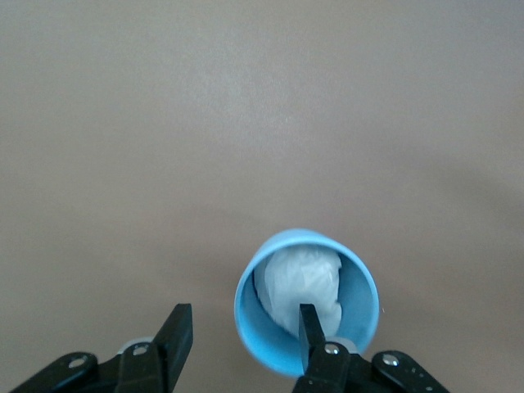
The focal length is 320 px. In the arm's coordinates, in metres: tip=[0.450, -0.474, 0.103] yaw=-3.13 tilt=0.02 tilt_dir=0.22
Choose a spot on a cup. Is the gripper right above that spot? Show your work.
Cup: at (272, 345)
Spot straight below the gripper: (246, 310)
Gap right in the picture ≈ 0.014 m
Gap up in the picture ≈ -0.022 m
Picture right, in the arm's axes = (cos(yaw), sin(yaw)) = (cos(-3.13), sin(-3.13)) = (-1.000, -0.012)
Picture up, in the arm's axes = (-sin(yaw), cos(yaw)) = (0.012, -1.000)
Move = gap right × picture right + gap up × picture up = 0.014 × (-1.000, -0.012) + (-0.022) × (0.012, -1.000) = (-0.014, 0.022) m
Goal = tip + move = (0.450, -0.474) + (-0.014, 0.022) = (0.436, -0.452) m
Distance to move = √((-0.014)² + 0.022²) = 0.026 m
Lined up (within 0.02 m)? 0.026 ≥ 0.02, so no
